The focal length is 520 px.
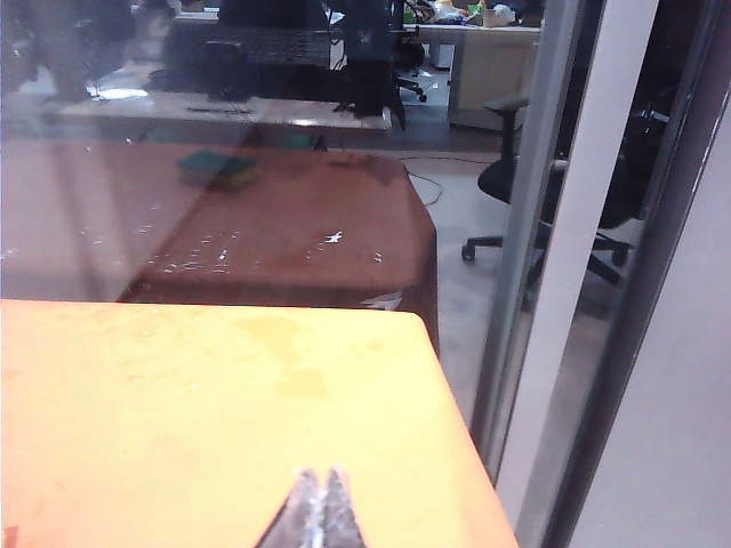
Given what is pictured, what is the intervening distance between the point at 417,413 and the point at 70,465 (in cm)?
23.9

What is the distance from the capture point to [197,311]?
50.2 centimetres

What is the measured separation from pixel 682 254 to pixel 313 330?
0.350 m

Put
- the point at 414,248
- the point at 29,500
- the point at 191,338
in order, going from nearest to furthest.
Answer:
the point at 29,500, the point at 191,338, the point at 414,248

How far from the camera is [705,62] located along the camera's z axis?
42.6 centimetres

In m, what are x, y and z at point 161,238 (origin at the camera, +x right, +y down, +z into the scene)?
(-0.259, -0.042, 0.642)

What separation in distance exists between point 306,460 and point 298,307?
0.233 meters

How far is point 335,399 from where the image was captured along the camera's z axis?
0.408 m

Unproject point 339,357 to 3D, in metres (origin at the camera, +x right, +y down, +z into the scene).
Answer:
(-0.028, 0.075, 0.453)

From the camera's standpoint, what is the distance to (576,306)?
47.8 centimetres

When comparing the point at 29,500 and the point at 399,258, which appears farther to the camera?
the point at 399,258

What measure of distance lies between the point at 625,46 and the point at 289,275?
380mm

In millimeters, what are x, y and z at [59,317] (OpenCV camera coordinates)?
(-287, 42, 480)

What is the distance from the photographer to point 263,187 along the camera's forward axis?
81.2cm

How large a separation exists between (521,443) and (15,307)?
1.705 ft

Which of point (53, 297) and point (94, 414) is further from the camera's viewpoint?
point (53, 297)

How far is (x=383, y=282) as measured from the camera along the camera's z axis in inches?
22.73

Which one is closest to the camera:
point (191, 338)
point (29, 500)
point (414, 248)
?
point (29, 500)

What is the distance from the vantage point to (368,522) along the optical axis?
1.035 ft

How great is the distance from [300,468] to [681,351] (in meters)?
0.389

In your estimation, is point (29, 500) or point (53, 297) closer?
point (29, 500)

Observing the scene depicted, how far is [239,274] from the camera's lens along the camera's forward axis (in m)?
0.576

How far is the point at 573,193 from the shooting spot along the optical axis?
16.74 inches
